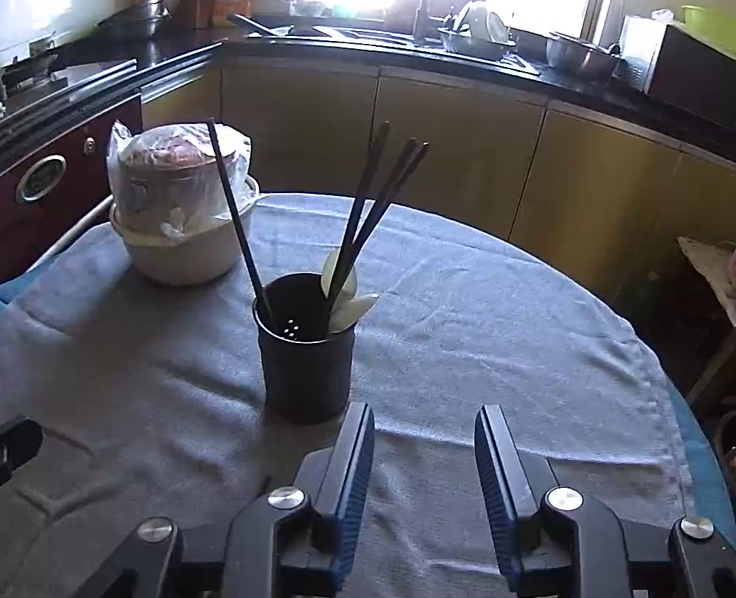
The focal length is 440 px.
**Given 23 cm, is pixel (x=166, y=389) nearer the camera than that? Yes or no?**
No.

**how far pixel (x=592, y=144) from pixel (x=668, y=496)**
Approx. 95.6 cm.

**What's the distance to pixel (x=708, y=155) from the camera position?**
Approx. 92.1 cm.

**From the camera, how far is pixel (x=456, y=134)?**
Approx. 105.6 cm.

**What's the spatial distance between pixel (x=682, y=162) and pixel (x=456, y=134)?**
Approx. 64.7 cm.

**whether pixel (x=592, y=144) is farther from the viewer than pixel (x=668, y=496)
Yes or no?**
Yes.

**What distance separates pixel (x=708, y=155) from pixel (x=556, y=161)?**
Approx. 47.1 cm.

